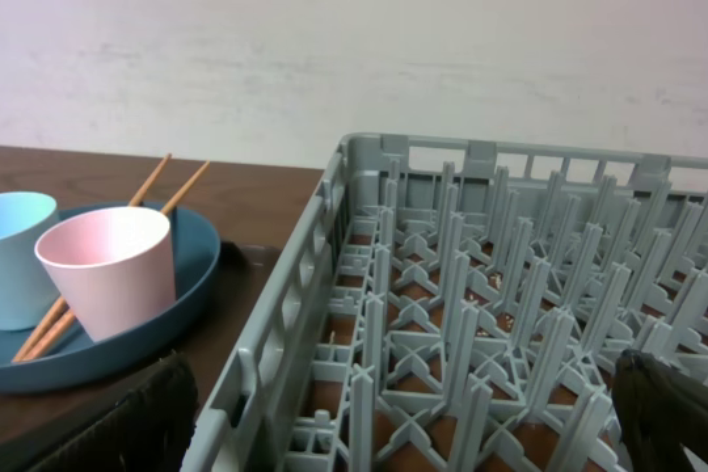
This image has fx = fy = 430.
Operator: If the gripper moves 13 centimetres forward, will its fingertips undershoot the light blue cup at <19, 214>?
A. No
B. Yes
Robot: B
Operator: For the gripper to line itself up with the pale pink cup at <102, 251>, does it need to move left or right?
A. right
B. left
Robot: B
Operator: in the photo, does the light blue cup at <19, 214> have to go down or up to get to the dark blue plate at <79, 361>?
A. down
B. up
Robot: A
Operator: As the camera sees it, how much left or right, up or down, and forward or back does the pale pink cup at <102, 251> need to travel to get to the light blue cup at <19, 214>?
A. 7.0 centimetres to the left, 2.7 centimetres down, 1.1 centimetres forward
B. 7.0 centimetres to the right, 2.7 centimetres up, 1.1 centimetres forward
C. 7.0 centimetres to the left, 2.7 centimetres up, 1.1 centimetres forward
D. 7.0 centimetres to the right, 2.7 centimetres down, 1.1 centimetres forward
Robot: C
Operator: As pictured, is the dark blue plate at <79, 361> to the right or the left of the gripper fingers?
A. left
B. right
Robot: A
Operator: Would the fingertips go beyond being level with the dark blue plate at <79, 361> if the gripper moved 20 centimetres the way it points?
A. No
B. Yes
Robot: B
